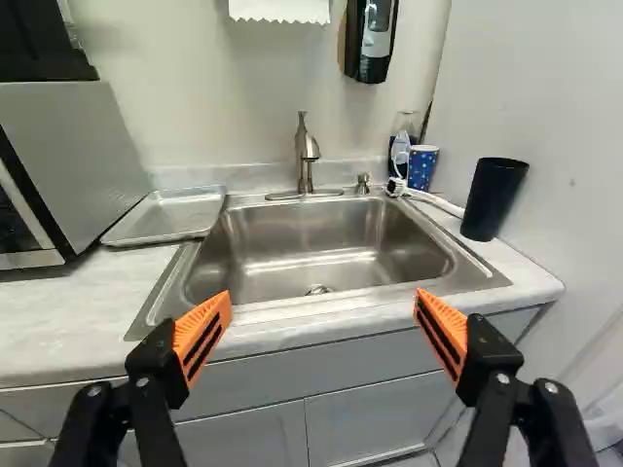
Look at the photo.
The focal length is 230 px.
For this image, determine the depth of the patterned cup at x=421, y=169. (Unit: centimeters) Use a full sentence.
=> Measured from the camera, the patterned cup at x=421, y=169 is 71.9 cm away.
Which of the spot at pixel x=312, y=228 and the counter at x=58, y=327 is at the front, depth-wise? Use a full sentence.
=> Checking the spot at pixel x=312, y=228 against the counter at x=58, y=327, the one with less depth is the counter at x=58, y=327.
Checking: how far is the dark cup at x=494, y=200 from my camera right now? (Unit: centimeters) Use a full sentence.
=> From where the picture was taken, the dark cup at x=494, y=200 is about 47.6 cm away.
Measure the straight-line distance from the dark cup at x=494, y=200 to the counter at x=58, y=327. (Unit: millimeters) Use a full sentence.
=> The direct distance between the dark cup at x=494, y=200 and the counter at x=58, y=327 works out to 796 mm.
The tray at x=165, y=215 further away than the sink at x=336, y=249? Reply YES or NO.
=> NO.
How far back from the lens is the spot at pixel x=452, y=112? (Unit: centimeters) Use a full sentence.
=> Measured from the camera, the spot at pixel x=452, y=112 is 65.0 cm away.
